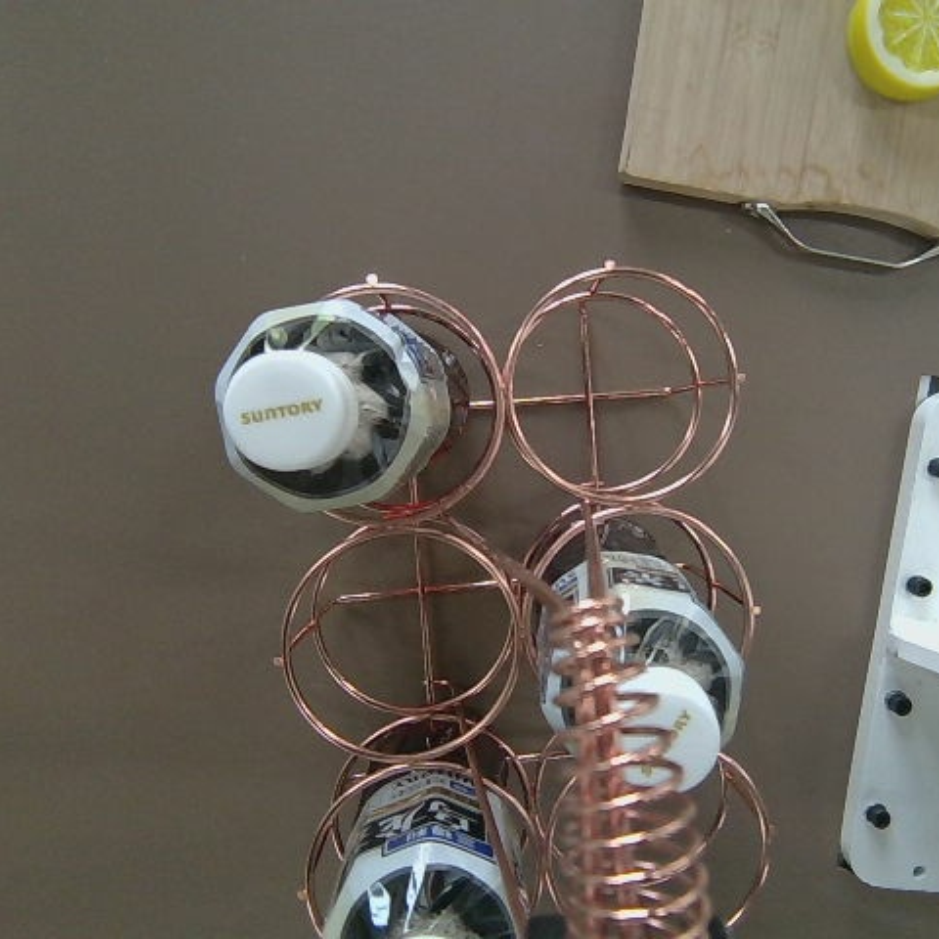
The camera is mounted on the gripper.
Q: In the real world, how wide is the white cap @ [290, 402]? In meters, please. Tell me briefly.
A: It measures about 0.033 m.
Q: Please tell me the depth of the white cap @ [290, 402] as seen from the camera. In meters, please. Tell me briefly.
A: Depth: 0.225 m.
